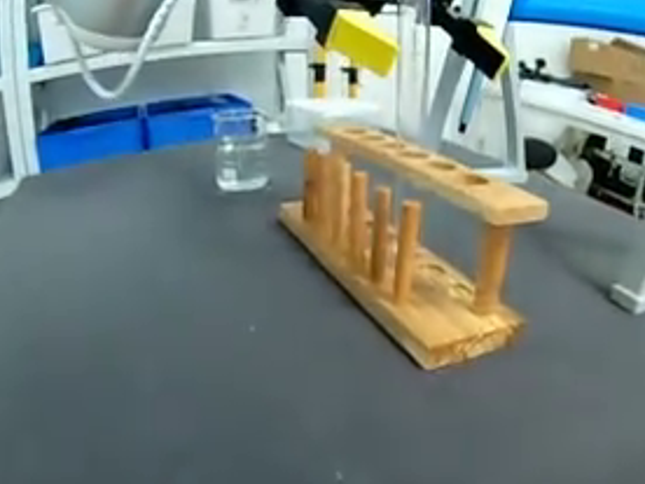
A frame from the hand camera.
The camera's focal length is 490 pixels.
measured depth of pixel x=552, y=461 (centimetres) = 17.9
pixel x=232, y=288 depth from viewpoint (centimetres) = 32.7
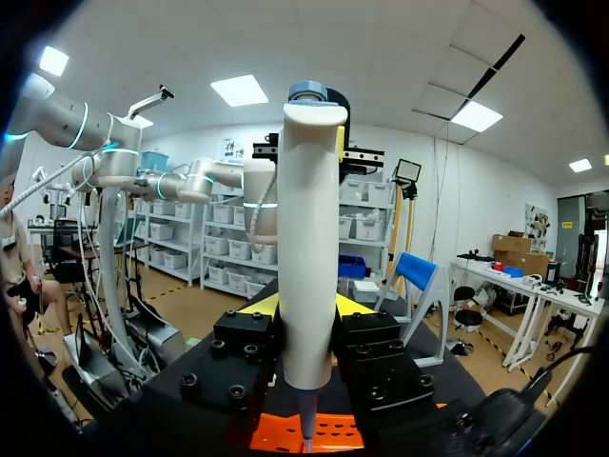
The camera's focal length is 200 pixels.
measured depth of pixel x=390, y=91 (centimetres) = 178.5
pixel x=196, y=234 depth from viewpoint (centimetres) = 278.8
